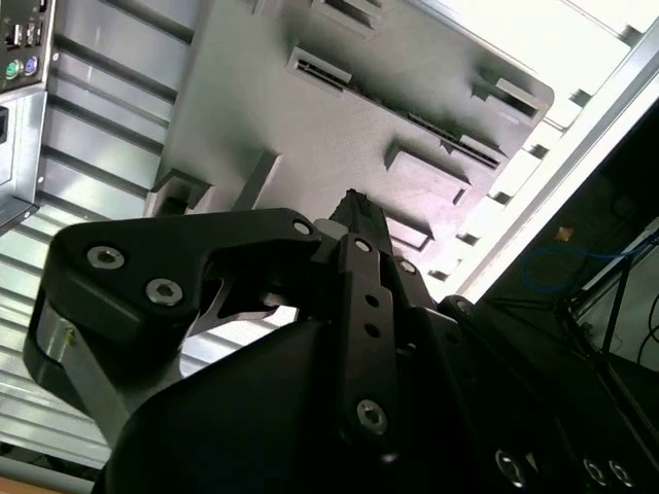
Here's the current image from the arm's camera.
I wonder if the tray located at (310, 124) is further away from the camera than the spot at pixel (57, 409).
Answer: no
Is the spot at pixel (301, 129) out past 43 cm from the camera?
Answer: no
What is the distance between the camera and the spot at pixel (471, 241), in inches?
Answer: Roughly 12.5 in from the viewpoint.
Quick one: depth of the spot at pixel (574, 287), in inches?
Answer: The spot at pixel (574, 287) sits about 48.7 in away.
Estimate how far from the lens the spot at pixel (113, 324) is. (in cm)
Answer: I'd estimate 7.1 cm.
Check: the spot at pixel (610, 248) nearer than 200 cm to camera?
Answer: yes
